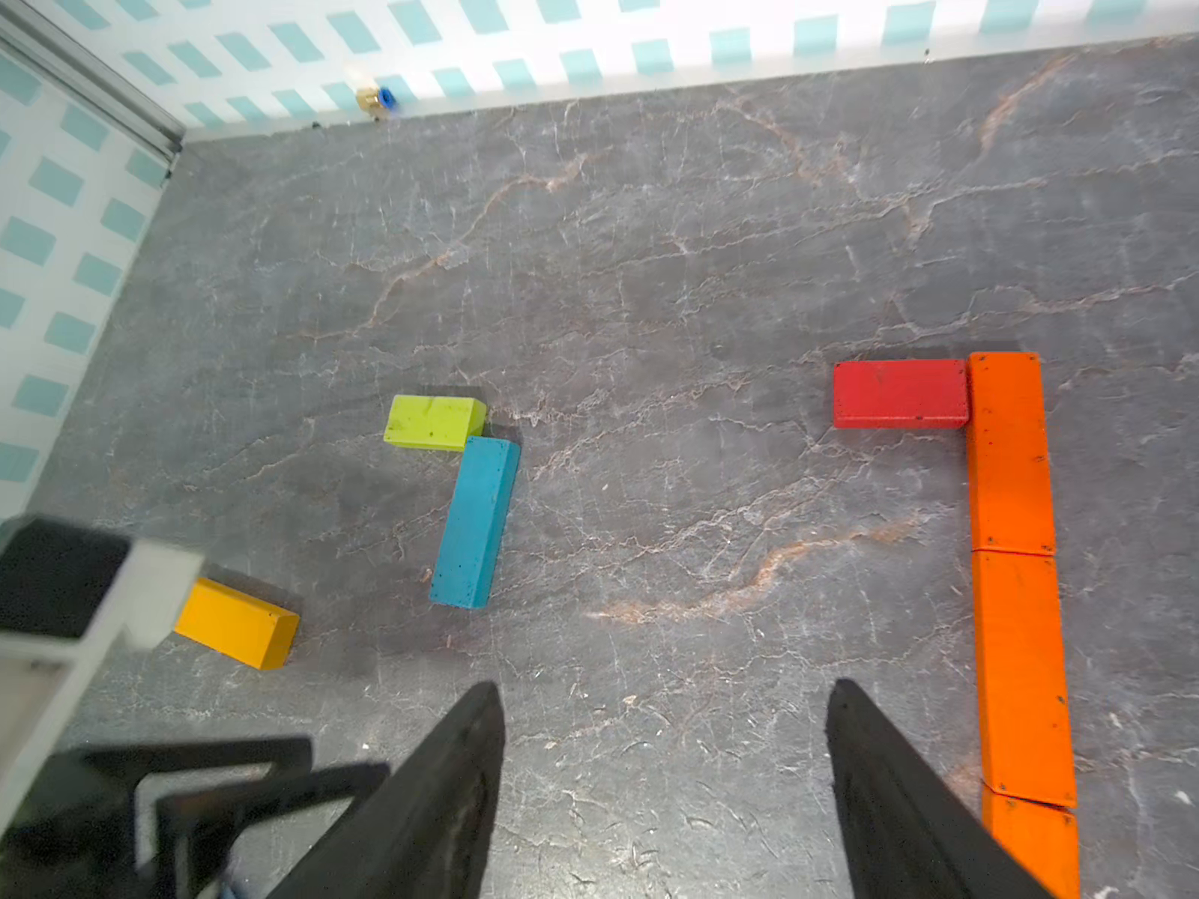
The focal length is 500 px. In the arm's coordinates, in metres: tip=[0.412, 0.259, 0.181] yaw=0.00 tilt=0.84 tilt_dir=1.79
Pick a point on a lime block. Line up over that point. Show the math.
Lime block: pixel (432, 422)
Spot straight below the gripper: (749, 669)
Offset right in the picture: about -0.186 m
Offset up in the picture: about 0.129 m
Picture right, in the arm's axes = (cos(yaw), sin(yaw)) = (cos(0.00), sin(0.00)) = (1.000, 0.000)
Picture up, in the arm's axes = (-sin(yaw), cos(yaw)) = (0.000, 1.000)
Move = offset right * picture right + offset up * picture up = -0.186 * (1.000, 0.000) + 0.129 * (0.000, 1.000) = (-0.186, 0.129) m
New position = tip + move = (0.412, 0.259) + (-0.186, 0.129) = (0.226, 0.388) m
Length of the move = sqrt((-0.186)^2 + 0.129^2) = 0.226 m
Lined up to begin with (within 0.02 m)? 0.226 >= 0.02, so no
